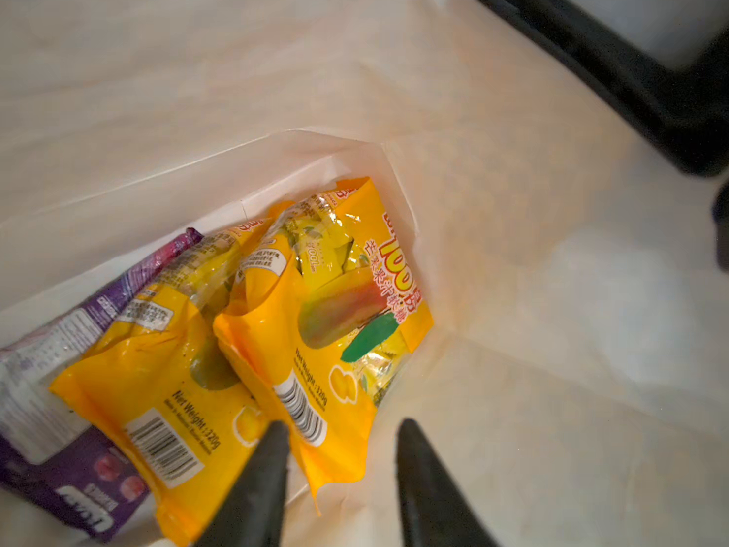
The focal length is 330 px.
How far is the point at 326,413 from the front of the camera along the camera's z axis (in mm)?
197

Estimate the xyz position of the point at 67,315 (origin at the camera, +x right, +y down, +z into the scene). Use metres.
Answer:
(-0.152, 0.020, 0.156)

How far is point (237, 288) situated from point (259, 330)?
0.027m

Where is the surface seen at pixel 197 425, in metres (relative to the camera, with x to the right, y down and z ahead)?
(-0.086, 0.072, 0.165)

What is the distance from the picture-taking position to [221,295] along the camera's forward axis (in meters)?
0.179

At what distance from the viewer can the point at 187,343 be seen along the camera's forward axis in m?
0.164

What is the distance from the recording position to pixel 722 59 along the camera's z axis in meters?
0.074

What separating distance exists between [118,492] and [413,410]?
17.8 centimetres

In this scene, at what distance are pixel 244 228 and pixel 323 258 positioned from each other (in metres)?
0.052

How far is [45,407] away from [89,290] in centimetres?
5.5

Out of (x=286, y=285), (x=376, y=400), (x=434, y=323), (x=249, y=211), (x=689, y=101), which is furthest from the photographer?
(x=434, y=323)

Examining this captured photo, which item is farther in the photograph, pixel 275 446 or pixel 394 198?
pixel 394 198

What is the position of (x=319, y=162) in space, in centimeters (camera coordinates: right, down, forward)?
(-3.1, -7.1, 21.8)

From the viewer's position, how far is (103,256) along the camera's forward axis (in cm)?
16.5

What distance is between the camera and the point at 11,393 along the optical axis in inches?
5.49

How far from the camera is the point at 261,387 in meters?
0.166

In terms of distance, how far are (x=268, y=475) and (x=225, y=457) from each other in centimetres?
12.0

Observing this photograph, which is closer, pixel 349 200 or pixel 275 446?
pixel 275 446

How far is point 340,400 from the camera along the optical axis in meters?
0.209

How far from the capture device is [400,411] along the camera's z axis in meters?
0.239

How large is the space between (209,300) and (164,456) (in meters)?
0.074

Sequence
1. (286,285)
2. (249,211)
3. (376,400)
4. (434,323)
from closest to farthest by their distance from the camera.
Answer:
(286,285)
(249,211)
(376,400)
(434,323)

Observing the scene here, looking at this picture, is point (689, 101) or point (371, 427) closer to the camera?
point (689, 101)
